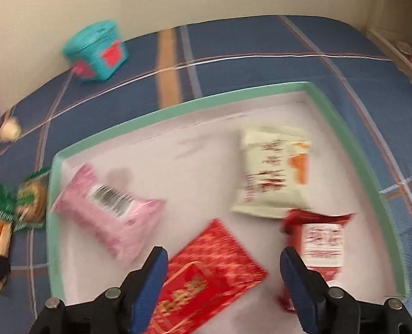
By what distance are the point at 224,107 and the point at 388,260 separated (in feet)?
0.719

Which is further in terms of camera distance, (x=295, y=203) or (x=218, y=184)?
(x=218, y=184)

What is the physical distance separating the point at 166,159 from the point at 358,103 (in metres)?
0.248

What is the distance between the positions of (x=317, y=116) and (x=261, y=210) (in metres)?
0.127

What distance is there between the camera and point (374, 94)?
23.3 centimetres

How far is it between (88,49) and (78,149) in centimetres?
16.5

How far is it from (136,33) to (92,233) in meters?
0.396

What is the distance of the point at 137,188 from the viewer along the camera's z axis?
8.03 inches

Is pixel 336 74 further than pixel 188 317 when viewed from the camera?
Yes

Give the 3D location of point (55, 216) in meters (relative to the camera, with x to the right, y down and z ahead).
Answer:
(-0.157, 0.045, 0.181)

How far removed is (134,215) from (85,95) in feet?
0.837

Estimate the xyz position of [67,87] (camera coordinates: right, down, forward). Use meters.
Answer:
(-0.264, -0.161, 0.335)

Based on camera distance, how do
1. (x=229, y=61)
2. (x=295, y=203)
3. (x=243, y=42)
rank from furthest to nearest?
1. (x=243, y=42)
2. (x=229, y=61)
3. (x=295, y=203)

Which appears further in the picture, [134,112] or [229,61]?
[229,61]

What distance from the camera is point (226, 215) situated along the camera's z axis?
0.588 ft

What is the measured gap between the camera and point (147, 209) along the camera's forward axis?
16.6 cm

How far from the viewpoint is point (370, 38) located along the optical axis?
0.353m

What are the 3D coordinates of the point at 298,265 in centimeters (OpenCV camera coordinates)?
(4.1, 4.3, 8.3)

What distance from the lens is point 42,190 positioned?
0.698 ft

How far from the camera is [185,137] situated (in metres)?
0.225

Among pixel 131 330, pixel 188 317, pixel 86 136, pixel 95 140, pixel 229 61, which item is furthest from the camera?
pixel 229 61

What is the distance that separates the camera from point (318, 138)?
0.204 meters

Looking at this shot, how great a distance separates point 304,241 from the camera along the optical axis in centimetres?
13.6
